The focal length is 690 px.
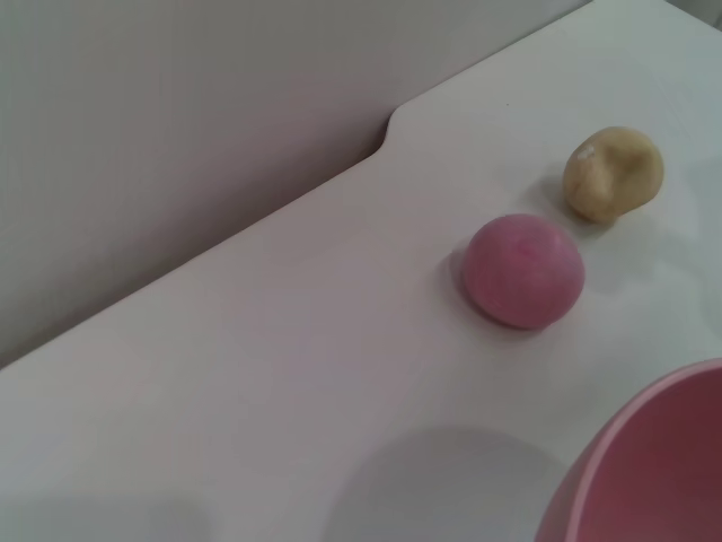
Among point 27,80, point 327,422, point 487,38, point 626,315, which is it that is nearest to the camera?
point 27,80

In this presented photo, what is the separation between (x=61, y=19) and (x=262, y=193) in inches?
7.34

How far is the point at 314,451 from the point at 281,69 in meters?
0.198

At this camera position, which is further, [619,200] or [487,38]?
[487,38]

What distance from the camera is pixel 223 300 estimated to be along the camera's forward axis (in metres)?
0.356

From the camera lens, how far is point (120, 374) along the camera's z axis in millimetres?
319

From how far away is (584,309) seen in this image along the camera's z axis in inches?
15.61

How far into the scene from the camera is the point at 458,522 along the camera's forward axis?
301 millimetres

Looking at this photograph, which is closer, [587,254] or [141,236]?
[141,236]

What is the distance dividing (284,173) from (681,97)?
0.352m

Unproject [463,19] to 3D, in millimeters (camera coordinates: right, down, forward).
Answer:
(77, -179, 487)

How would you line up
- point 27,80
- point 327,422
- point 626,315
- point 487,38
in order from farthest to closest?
point 487,38 > point 626,315 > point 327,422 > point 27,80

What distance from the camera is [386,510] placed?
0.979 feet

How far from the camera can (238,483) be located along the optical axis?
29.5cm

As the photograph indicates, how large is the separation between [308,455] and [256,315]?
81mm

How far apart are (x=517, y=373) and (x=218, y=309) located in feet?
0.518

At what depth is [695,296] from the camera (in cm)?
41.9

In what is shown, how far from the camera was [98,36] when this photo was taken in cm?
26.9

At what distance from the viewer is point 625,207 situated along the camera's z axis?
1.405ft

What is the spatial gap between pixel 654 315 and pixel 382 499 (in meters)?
0.205

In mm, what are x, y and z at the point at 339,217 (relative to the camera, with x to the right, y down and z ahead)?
(-9, -34, 411)

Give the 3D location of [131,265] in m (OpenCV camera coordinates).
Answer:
(-0.120, -0.004, 0.373)

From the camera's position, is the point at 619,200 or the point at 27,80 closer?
the point at 27,80
